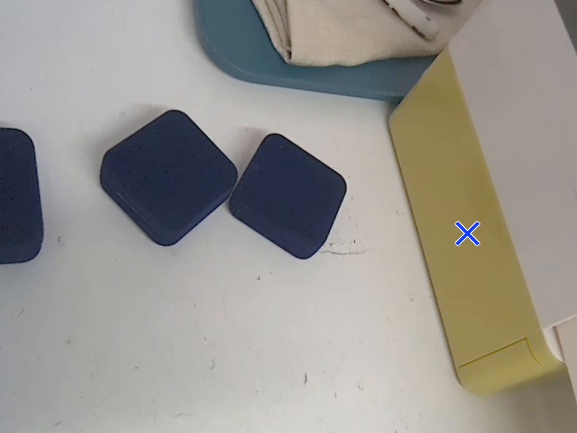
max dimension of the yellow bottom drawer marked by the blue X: 0.188 metres
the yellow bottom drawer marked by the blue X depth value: 0.331 metres
